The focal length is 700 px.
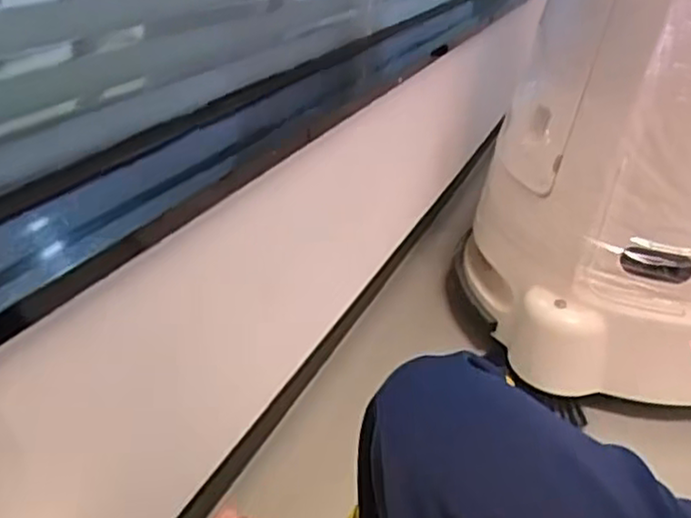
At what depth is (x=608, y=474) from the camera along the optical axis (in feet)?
1.33

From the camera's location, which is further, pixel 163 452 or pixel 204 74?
pixel 163 452

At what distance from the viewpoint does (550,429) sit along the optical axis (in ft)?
1.38

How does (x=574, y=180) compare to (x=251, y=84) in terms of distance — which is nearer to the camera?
(x=251, y=84)

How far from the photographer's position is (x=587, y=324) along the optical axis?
106.2 cm

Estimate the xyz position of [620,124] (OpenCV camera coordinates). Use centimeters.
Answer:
(39.8, -19.5, 95.2)

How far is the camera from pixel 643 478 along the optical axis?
0.41 meters

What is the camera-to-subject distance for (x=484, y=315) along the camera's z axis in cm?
122.1

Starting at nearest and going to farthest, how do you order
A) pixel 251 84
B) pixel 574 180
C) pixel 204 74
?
pixel 204 74 → pixel 251 84 → pixel 574 180

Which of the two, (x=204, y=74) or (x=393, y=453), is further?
(x=204, y=74)

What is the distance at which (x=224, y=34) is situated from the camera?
0.70 m

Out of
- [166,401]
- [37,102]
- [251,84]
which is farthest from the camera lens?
[166,401]

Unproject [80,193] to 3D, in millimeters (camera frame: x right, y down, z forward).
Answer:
(-204, -55, 584)

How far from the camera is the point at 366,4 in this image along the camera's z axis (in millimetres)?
1040

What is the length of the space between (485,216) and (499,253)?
0.07 meters

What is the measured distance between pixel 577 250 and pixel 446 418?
2.361 ft

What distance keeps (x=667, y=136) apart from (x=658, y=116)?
1.28 inches

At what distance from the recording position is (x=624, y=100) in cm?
93.7

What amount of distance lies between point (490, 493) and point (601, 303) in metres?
0.72

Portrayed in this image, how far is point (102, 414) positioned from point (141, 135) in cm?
35.2

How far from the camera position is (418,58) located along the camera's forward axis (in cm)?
124.1

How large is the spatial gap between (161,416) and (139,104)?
1.427 ft

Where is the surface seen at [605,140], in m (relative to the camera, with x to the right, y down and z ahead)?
(0.383, -0.174, 0.972)
